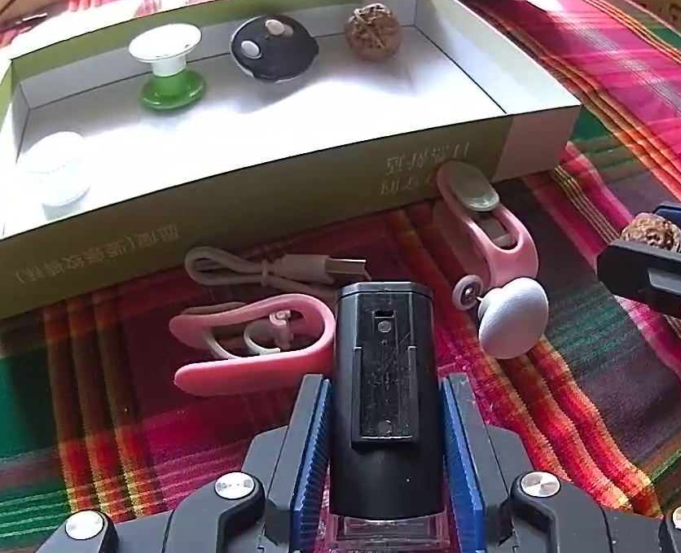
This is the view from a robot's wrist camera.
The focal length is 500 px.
Q1. Give me the depth of point (235, 135). (in cm) Return JSON.
A1. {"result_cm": 21.2}

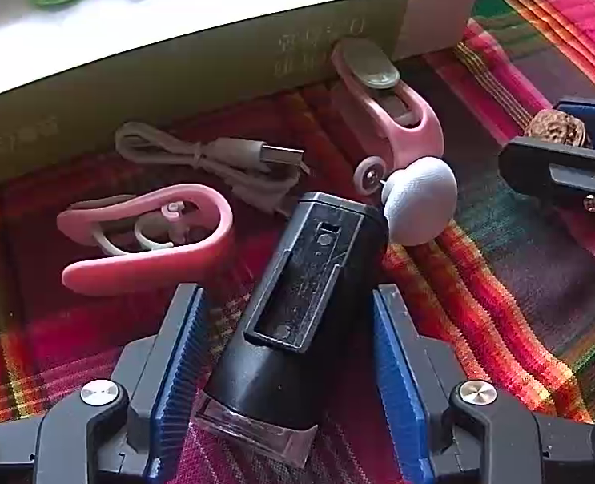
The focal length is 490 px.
Q2. Give me the depth of point (133, 267). (in cm) Return JSON.
A2. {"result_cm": 11.8}

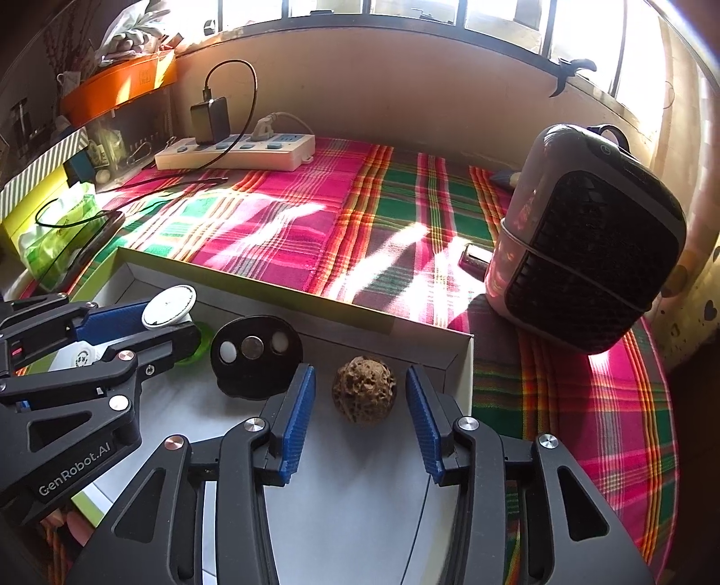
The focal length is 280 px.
Q3. Give me the depth of point (439, 482). (in cm) Return JSON.
A3. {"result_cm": 6.4}

